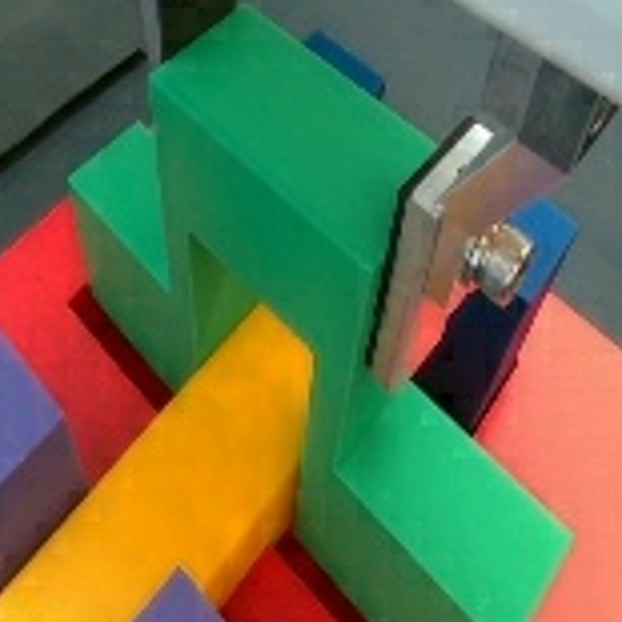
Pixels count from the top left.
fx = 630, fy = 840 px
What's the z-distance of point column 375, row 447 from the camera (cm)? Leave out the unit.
16.7
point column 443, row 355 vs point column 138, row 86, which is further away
point column 138, row 86
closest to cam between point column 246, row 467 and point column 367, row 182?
point column 367, row 182
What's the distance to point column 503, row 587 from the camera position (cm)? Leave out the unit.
15.0
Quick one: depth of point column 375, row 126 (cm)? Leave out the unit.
13.5
